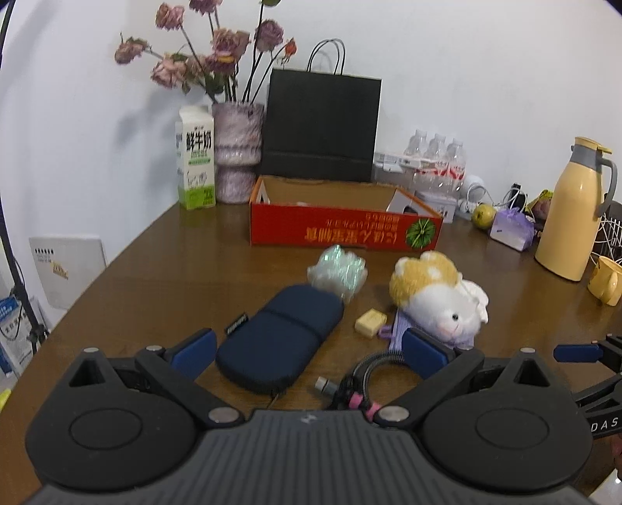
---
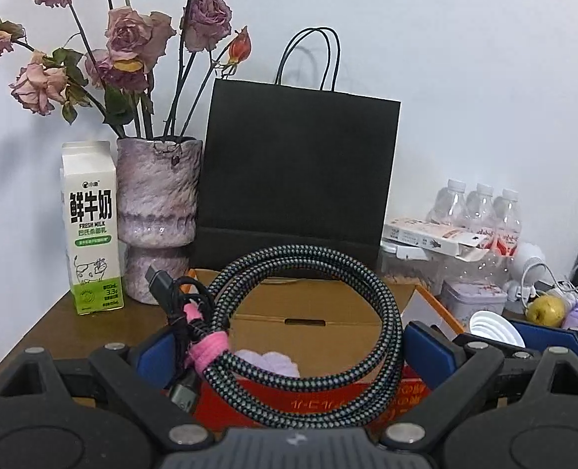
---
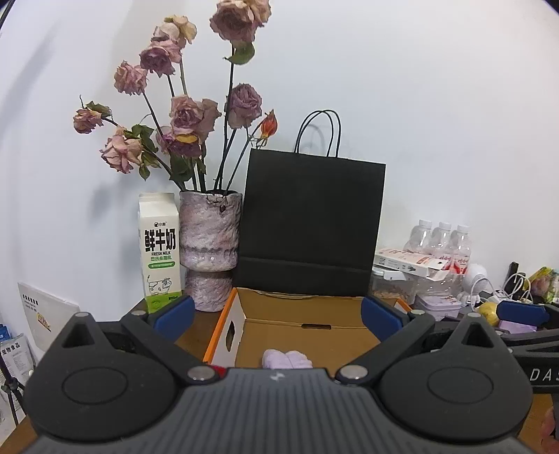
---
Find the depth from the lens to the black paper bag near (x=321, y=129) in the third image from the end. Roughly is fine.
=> 24 inches
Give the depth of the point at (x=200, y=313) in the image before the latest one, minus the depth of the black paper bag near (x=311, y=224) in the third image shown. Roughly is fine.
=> -13 inches
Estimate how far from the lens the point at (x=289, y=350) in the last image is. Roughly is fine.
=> 16 inches
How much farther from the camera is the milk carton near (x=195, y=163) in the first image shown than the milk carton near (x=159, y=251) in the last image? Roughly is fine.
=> 5 inches
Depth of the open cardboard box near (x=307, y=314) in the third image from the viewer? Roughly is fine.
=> 19 inches
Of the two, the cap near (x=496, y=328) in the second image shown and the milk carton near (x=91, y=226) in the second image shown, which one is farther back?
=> the milk carton
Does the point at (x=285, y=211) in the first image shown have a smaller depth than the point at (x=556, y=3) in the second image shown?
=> yes
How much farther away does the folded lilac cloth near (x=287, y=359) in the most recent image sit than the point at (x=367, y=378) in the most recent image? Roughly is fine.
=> 10 inches
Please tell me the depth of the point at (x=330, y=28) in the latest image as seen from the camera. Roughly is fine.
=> 19 inches
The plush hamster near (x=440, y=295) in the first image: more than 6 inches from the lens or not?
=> yes
